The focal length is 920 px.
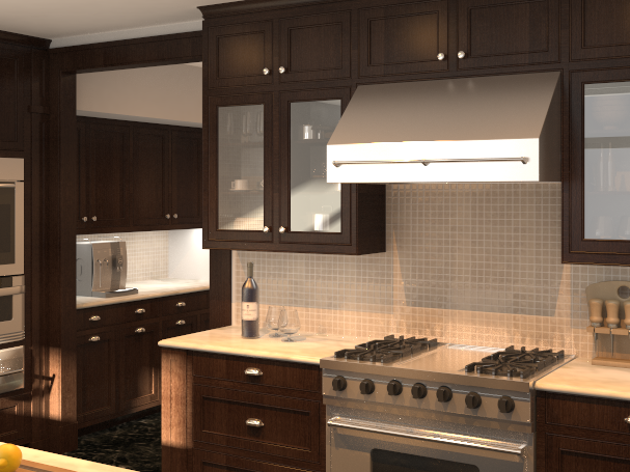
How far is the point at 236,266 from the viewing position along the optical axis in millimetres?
4987

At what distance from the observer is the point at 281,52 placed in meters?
4.43

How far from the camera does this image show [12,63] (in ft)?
17.7

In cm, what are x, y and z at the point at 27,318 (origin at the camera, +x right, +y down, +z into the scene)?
(-176, 51, 557)

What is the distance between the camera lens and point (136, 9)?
4.72m

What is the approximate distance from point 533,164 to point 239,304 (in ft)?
6.61

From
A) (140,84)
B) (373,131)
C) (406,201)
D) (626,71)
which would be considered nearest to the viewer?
(626,71)

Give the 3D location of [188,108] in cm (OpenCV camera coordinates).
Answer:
(-95, -96, 680)

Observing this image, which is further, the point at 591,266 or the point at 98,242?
the point at 98,242

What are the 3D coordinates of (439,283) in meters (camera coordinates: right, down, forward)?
(0.59, 0.22, 4.40)

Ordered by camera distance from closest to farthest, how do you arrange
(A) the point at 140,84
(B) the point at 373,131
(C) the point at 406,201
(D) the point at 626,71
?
1. (D) the point at 626,71
2. (B) the point at 373,131
3. (C) the point at 406,201
4. (A) the point at 140,84

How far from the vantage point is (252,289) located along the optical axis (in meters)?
4.51

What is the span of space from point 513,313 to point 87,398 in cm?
308

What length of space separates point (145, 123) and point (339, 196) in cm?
297

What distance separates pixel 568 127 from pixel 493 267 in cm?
80

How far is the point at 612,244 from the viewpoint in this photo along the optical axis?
3701 mm

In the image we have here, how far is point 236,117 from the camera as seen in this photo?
4596 millimetres

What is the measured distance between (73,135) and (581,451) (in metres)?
3.64

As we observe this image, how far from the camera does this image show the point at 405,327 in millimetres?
4496

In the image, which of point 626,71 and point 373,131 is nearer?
point 626,71

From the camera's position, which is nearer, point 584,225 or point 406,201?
point 584,225

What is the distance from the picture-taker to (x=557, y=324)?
4.13m

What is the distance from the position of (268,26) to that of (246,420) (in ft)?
6.23
